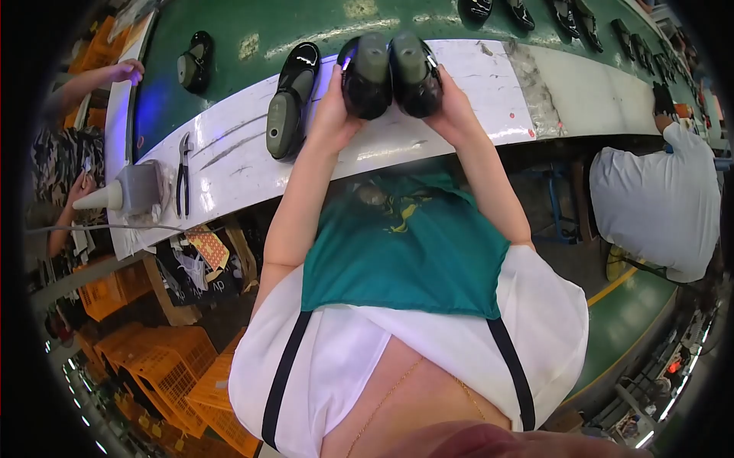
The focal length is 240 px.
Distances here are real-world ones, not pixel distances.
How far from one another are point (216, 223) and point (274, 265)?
36.6cm

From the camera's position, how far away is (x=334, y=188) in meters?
0.461

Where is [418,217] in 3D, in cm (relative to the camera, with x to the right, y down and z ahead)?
(5.4, -1.3, 35.5)

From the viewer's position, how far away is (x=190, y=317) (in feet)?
2.177

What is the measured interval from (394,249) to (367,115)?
0.586 feet

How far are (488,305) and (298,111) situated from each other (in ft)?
1.222

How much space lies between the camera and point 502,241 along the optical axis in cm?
28.6

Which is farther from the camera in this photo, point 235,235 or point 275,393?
point 235,235

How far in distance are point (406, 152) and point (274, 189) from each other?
0.248 m

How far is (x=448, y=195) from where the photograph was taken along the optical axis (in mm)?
450

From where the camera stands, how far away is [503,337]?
17.5 centimetres

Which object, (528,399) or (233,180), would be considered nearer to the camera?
(528,399)

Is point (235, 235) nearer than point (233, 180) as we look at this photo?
No

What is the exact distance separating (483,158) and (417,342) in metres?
0.256

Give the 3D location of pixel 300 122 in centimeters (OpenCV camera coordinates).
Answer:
(-13.2, -16.5, 33.2)

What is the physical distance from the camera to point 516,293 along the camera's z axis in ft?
0.703

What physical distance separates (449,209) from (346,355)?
0.290 meters

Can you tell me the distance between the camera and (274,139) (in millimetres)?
300

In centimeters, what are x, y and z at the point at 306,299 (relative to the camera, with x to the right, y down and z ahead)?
(-8.6, 8.3, 24.4)

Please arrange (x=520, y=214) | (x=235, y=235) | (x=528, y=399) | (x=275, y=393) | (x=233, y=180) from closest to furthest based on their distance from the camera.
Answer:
(x=528, y=399), (x=275, y=393), (x=520, y=214), (x=233, y=180), (x=235, y=235)

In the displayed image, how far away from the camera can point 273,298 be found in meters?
0.266

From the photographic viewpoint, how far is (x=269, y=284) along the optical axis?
312mm

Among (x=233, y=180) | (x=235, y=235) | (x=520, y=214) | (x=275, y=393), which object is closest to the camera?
(x=275, y=393)
